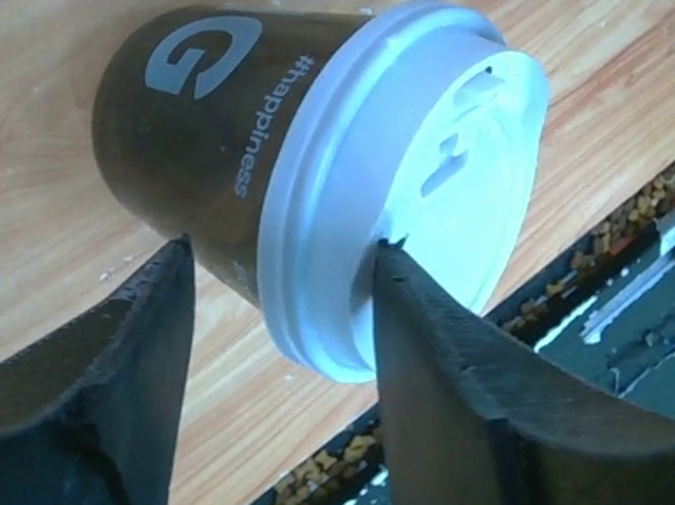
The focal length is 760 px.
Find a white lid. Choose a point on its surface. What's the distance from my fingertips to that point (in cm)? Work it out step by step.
Where the fingertips would meet: at (282, 257), depth ≈ 14.9 cm
White lid: at (408, 159), depth ≈ 13.4 cm
Forward = object depth − fingertip depth = 13.4 − 14.9 = -1.5 cm
Right of the fingertips ≈ 2.2 cm
Down from the fingertips ≈ -1.9 cm
Total distance = √(forward² + right² + down²) = √((-1.5)² + 2.2² + (-1.9)²) = 3.3 cm
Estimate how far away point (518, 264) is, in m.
0.330
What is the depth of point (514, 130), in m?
0.157
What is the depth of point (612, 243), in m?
0.377
